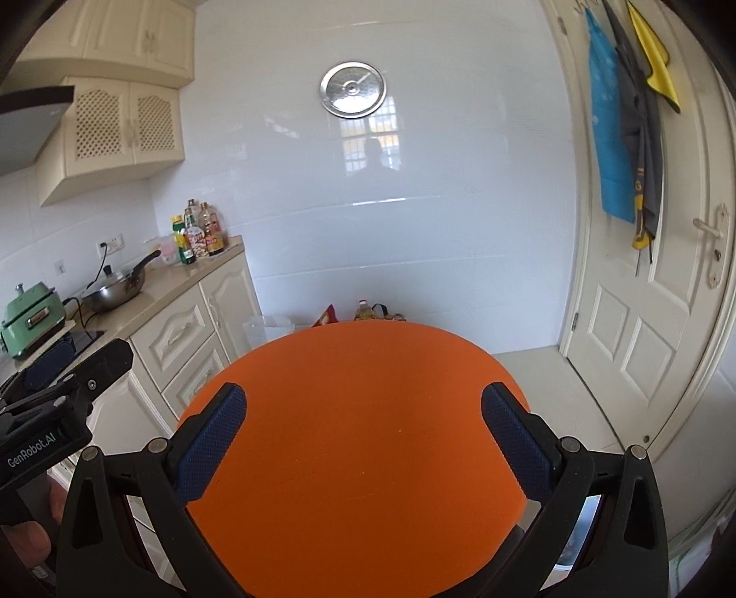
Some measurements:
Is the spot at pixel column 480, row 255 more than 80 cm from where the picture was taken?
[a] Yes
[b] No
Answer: [a]
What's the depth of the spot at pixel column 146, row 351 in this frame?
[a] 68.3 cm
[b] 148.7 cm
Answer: [a]
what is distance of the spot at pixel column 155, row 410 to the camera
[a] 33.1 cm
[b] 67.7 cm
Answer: [b]
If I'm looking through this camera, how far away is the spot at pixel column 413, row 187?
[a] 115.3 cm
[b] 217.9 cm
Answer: [a]
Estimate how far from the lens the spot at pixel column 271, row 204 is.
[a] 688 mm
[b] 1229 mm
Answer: [b]
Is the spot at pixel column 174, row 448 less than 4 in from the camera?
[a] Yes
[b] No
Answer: [a]
